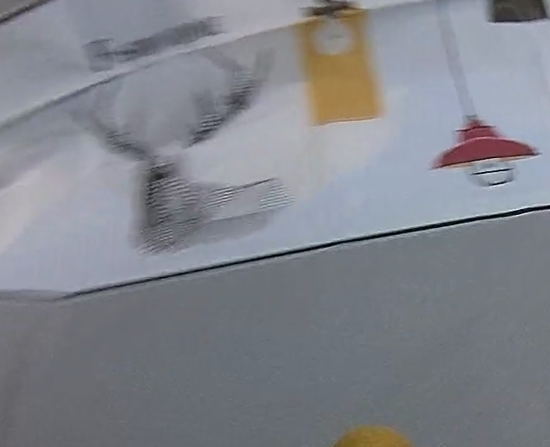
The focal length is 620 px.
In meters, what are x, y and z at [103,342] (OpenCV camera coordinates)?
(-0.121, 0.078, 0.409)

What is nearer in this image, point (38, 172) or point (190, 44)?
point (190, 44)

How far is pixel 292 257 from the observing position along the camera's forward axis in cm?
42.5

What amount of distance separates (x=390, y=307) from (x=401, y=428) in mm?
85

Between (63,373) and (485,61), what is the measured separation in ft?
1.374

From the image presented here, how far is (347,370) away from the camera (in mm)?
351

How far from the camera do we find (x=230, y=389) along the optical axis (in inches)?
14.20

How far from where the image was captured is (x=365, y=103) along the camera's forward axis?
1.668 ft

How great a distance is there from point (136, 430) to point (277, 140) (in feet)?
0.855

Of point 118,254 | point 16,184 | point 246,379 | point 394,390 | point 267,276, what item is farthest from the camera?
point 16,184

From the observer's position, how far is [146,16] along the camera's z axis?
0.492 m

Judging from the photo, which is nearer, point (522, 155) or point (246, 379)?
point (246, 379)

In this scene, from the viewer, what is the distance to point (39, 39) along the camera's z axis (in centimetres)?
49.4

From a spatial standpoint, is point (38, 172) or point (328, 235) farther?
point (38, 172)

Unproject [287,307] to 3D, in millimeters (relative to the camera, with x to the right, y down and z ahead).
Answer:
(8, 54, 396)

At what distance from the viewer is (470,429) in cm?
30.6

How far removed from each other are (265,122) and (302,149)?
45mm

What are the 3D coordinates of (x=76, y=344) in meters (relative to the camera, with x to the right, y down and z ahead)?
(-0.142, 0.080, 0.411)

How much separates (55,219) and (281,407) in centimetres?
27.5

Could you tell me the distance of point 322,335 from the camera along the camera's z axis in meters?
0.374

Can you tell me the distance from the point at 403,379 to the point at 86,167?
348 mm

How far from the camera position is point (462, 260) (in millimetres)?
389

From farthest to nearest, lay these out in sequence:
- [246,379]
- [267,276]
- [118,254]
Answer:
1. [118,254]
2. [267,276]
3. [246,379]
